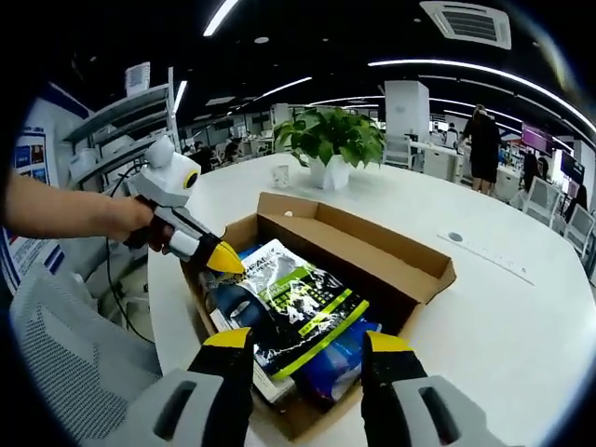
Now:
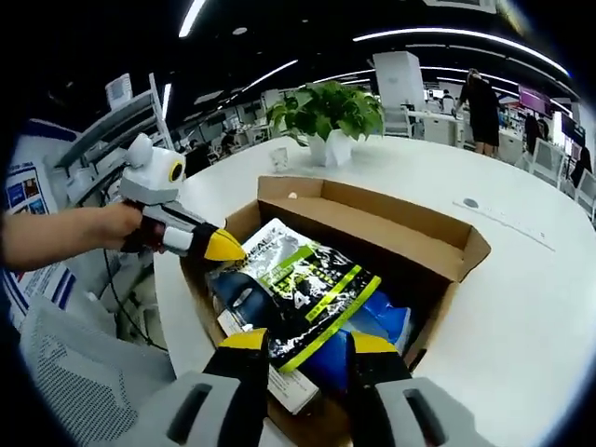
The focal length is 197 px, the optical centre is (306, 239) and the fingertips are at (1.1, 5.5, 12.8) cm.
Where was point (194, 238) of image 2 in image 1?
[199, 246]
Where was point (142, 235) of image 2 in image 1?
[151, 234]
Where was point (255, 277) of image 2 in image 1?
[253, 291]
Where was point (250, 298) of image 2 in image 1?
[247, 310]
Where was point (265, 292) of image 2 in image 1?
[262, 306]
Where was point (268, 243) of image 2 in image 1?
[267, 261]
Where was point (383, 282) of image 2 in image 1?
[370, 306]
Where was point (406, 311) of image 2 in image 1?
[377, 328]
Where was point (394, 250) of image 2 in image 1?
[375, 274]
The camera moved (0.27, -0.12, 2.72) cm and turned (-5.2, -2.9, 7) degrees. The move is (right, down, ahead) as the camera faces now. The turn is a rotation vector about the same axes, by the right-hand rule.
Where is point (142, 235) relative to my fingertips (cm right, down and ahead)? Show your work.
Same point in image 1: (151, 234)
Lens distortion: too large to triangulate
Depth by eye: about 17.3 cm
Right of the camera: about -19.2 cm
Down from the camera: about -0.5 cm
Offset = (right, down, depth) - fingertips = (-19.2, -0.5, 17.3) - (1.1, 5.5, 12.8) = (-20.3, -6.0, 4.5) cm
Is that point where the fingertips would close? no
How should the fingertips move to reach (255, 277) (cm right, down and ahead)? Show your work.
Same point in image 1: (253, 291)
Lens distortion: too large to triangulate
Depth by eye: about 19.3 cm
Right of the camera = (x - centre x) * depth / focal length = (255 - 306) * 19.3 / 197 = -5.0 cm
Down from the camera = (y - centre y) * depth / focal length = (277 - 239) * 19.3 / 197 = 3.7 cm
Offset = (right, down, depth) - fingertips = (-5.0, 3.7, 19.3) - (1.1, 5.5, 12.8) = (-6.1, -1.8, 6.5) cm
Is that point where the fingertips would close? no
